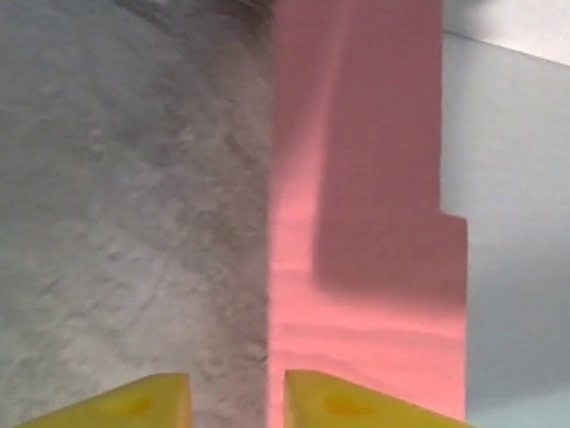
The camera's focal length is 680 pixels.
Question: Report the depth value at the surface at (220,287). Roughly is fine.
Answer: 13cm

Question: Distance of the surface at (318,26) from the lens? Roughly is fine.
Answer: 10cm

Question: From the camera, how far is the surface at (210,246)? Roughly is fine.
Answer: 12cm

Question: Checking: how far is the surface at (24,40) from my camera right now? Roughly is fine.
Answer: 10cm

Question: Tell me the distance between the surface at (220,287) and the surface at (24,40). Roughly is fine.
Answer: 6cm

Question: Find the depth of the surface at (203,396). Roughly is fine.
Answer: 12cm

